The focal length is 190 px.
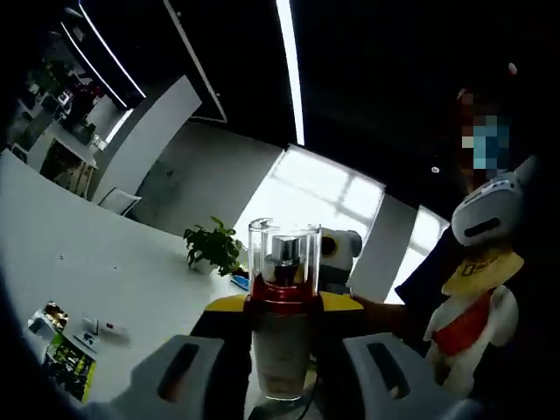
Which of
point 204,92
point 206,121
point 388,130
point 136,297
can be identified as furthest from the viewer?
point 206,121

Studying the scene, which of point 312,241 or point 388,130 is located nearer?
point 312,241

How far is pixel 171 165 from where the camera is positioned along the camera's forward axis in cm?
308.1

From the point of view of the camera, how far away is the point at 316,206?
267.9 centimetres

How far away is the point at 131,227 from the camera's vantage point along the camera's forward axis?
84.3 cm

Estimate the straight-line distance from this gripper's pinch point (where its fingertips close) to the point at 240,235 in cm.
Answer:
260.5

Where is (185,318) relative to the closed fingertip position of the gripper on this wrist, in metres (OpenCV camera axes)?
(-0.324, 0.309, 0.347)

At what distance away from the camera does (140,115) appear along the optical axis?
182.3cm

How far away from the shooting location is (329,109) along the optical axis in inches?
82.74

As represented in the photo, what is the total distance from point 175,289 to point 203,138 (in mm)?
3382

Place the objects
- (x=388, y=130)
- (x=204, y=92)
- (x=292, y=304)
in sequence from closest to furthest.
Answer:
(x=292, y=304) < (x=388, y=130) < (x=204, y=92)

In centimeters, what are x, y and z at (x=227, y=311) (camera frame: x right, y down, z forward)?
(-2.9, 5.3, 8.2)

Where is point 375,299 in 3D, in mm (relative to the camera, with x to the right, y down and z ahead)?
(1278, 1243, 2100)

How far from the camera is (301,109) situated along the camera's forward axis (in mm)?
1884

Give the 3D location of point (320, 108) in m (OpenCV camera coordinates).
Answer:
(0.494, -1.344, 2.145)

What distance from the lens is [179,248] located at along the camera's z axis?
1167mm

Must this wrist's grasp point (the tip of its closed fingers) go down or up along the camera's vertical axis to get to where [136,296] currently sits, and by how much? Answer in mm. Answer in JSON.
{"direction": "down", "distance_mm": 217}

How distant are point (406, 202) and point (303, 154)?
187.5cm

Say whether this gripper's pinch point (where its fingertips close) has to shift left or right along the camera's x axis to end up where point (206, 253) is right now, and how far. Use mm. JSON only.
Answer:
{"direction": "left", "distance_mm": 423}

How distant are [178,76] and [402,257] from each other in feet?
14.556

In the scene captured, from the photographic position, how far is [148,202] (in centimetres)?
283.4

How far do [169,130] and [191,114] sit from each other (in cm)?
50.0

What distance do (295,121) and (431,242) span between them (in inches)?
108.88

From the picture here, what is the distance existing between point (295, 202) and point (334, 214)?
1.993 feet

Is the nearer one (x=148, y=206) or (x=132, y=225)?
(x=132, y=225)

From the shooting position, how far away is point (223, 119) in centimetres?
318.8

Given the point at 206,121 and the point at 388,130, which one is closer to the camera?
the point at 388,130
